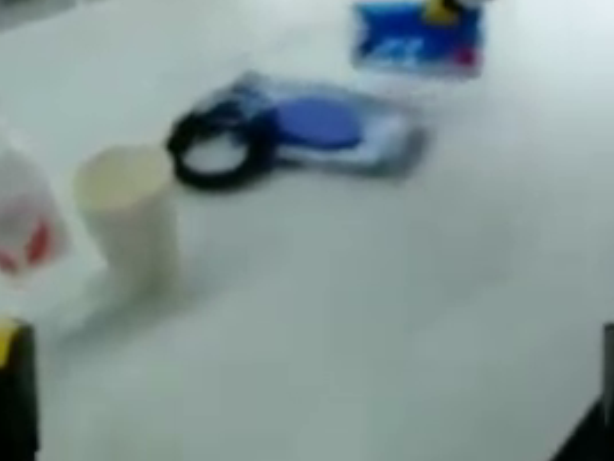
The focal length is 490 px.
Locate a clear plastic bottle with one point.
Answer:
(1, 189)

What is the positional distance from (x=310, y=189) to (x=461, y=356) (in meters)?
0.190

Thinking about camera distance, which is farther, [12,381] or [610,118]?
[610,118]

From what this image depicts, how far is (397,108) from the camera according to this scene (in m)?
0.471

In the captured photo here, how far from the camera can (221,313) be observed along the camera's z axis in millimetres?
310

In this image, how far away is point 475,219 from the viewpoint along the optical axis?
356 millimetres

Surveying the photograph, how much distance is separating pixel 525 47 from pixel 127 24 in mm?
676

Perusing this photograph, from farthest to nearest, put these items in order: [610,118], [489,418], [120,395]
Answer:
1. [610,118]
2. [120,395]
3. [489,418]

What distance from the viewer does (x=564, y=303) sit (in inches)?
11.26

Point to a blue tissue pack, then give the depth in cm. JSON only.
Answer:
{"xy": [413, 40], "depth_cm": 44.4}

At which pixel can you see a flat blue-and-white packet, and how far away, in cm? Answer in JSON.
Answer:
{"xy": [328, 129], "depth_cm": 44.3}

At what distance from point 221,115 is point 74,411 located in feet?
1.038

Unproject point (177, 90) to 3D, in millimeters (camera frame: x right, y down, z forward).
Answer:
(-157, -164, 555)

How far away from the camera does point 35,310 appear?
0.310 m

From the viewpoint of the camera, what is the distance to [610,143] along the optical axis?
1.341 ft

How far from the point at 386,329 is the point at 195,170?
213 mm

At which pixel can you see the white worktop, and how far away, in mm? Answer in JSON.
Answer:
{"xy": [477, 278], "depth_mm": 312}

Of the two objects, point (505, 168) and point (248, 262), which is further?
point (505, 168)

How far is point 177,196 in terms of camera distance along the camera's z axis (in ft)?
1.323

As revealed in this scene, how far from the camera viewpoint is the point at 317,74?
560 millimetres

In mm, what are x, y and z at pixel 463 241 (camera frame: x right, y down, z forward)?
(112, 11, 340)

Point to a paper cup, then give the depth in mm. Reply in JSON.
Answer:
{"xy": [129, 216], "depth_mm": 274}

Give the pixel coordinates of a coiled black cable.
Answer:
(223,145)
